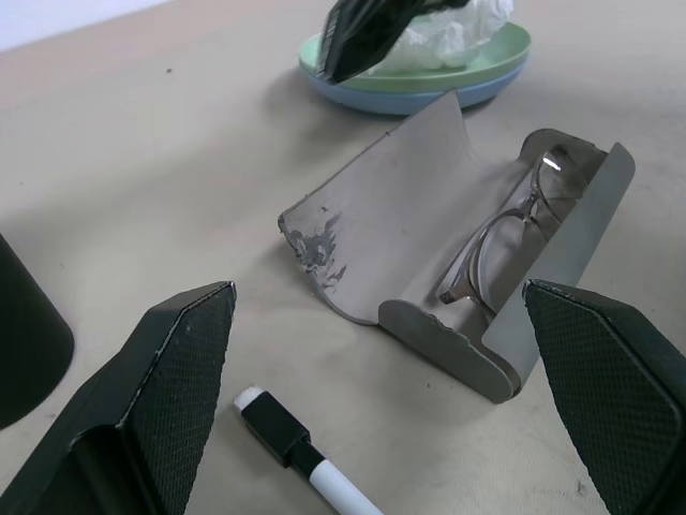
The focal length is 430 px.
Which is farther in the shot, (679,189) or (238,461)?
(679,189)

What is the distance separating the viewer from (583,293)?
8.7 cm

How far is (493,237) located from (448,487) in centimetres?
11.0

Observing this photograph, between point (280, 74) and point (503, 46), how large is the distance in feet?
0.623

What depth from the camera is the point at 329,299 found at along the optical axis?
0.609 feet

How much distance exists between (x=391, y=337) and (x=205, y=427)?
0.343 feet

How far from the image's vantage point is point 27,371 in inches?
6.18

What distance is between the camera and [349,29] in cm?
19.4

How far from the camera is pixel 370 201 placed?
8.05 inches

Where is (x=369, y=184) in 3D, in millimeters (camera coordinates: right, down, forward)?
(13, -37, 204)

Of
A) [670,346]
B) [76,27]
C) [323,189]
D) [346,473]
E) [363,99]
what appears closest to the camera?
[670,346]

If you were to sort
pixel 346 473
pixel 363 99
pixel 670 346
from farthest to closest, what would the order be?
pixel 363 99
pixel 346 473
pixel 670 346

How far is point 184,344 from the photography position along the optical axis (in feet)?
0.237

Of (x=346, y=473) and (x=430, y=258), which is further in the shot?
(x=430, y=258)

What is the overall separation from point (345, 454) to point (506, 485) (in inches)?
2.06

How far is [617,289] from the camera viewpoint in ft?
0.598

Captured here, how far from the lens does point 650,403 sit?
6.1 centimetres

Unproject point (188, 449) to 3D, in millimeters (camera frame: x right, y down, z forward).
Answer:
(-27, 33, 74)

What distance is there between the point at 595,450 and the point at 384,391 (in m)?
0.090

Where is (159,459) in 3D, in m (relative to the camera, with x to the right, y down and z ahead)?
(-0.028, 0.030, 0.063)

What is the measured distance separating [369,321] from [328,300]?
0.067 ft

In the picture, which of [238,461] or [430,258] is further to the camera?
[430,258]

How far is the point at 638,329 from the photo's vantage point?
7.0cm
